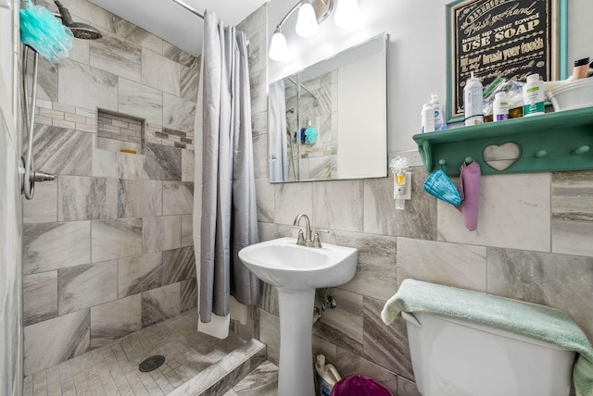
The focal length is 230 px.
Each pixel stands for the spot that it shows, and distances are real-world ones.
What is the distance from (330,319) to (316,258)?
0.39 meters

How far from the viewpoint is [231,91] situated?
4.99 ft

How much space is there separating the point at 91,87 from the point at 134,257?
1.22 metres

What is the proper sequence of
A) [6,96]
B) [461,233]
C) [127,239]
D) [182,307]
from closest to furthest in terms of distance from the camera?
[6,96] < [461,233] < [127,239] < [182,307]

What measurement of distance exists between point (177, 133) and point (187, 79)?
1.70 feet

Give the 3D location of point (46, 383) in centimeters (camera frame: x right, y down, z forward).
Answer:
(-137, 102, 128)

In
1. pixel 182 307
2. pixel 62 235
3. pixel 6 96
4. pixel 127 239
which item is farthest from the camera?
pixel 182 307

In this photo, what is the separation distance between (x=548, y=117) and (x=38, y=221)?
2.36 metres

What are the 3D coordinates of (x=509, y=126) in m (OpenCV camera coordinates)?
(0.67, -0.23, 0.73)

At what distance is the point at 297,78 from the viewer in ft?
4.77

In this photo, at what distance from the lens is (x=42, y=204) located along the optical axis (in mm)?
1368

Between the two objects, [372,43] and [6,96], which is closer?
[6,96]

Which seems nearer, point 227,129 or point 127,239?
point 227,129

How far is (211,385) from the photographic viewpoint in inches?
47.8

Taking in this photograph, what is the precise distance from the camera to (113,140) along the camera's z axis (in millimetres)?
1711

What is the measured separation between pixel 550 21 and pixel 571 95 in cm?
33

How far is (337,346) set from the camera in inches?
49.3

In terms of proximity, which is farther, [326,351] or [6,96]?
[326,351]

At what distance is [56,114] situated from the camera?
1.42 m

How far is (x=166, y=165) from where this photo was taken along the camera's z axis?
1.94 meters

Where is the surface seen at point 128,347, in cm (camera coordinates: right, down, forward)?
(-115, 102, 159)

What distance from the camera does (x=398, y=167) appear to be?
1.01 m

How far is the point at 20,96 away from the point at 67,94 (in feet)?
2.63
